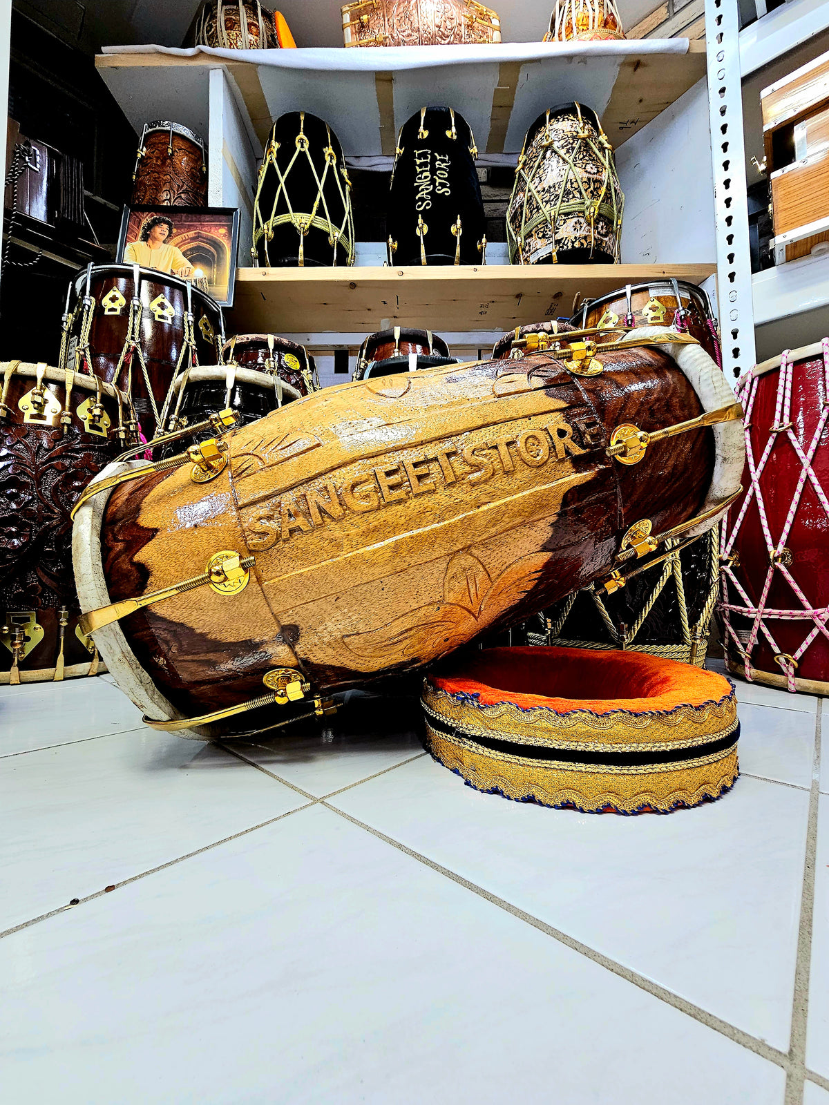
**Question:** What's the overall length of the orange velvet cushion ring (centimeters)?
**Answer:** Maybe 21.4 cm.

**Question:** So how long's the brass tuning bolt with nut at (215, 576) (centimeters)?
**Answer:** I make the brass tuning bolt with nut at (215, 576) about 13.5 cm.

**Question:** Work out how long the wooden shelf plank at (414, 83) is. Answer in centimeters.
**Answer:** About 116.8 cm, I think.

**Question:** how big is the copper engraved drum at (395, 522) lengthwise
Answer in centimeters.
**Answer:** 51.0 cm.

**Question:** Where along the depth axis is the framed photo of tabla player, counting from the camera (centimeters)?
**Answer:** Approximately 112.7 cm.

